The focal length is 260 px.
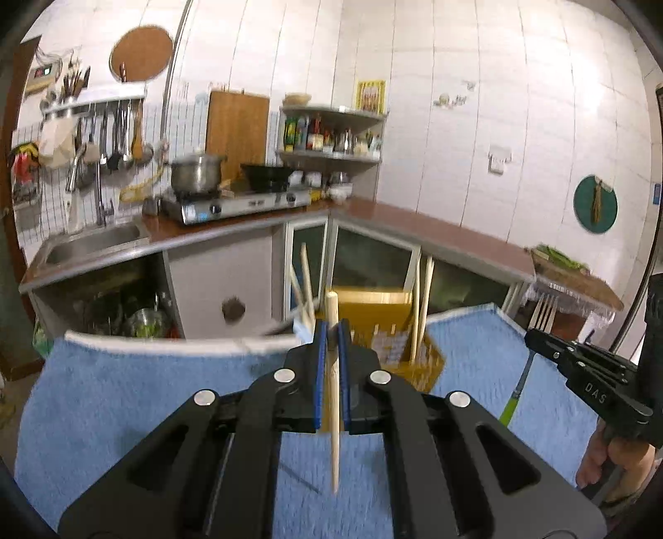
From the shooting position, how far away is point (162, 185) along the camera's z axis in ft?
3.666

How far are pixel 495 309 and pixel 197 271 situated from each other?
3.497 ft

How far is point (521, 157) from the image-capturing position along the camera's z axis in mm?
1105

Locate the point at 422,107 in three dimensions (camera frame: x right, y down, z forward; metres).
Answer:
(0.613, -1.057, 1.415)

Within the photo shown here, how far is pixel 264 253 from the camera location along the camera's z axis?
1.241m

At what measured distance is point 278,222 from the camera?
1.143 meters

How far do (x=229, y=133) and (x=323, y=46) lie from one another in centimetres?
115.5

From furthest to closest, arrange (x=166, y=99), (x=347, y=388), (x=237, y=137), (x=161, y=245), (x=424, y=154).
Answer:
(x=424, y=154), (x=237, y=137), (x=166, y=99), (x=161, y=245), (x=347, y=388)

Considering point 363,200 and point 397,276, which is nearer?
point 397,276

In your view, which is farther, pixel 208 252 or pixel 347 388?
pixel 208 252

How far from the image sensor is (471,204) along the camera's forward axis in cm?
140.8

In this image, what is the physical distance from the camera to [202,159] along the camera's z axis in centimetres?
92.1

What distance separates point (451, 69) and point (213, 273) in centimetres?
187.0

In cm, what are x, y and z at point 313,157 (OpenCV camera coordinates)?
(-13.6, -80.5, 181.6)

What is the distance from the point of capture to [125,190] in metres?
0.927

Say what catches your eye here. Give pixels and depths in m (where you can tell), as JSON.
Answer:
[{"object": "yellow utensil holder", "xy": [394, 323], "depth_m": 0.300}, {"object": "wooden chopstick", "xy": [333, 414]}, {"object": "gas stove", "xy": [235, 203], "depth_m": 1.018}, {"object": "blue towel", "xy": [145, 393], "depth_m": 0.258}, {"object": "kitchen counter", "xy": [435, 232], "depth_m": 1.231}, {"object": "sink", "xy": [91, 240]}]

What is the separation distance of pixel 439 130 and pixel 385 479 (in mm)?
1752

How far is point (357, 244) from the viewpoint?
4.499ft
